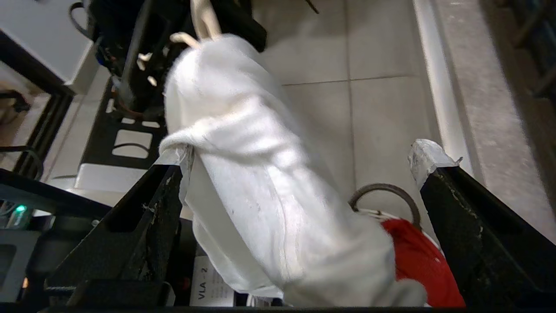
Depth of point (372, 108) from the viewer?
37.6 inches
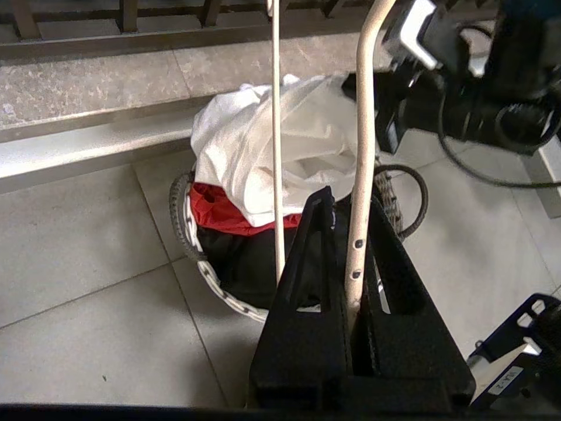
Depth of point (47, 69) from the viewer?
23.0 inches
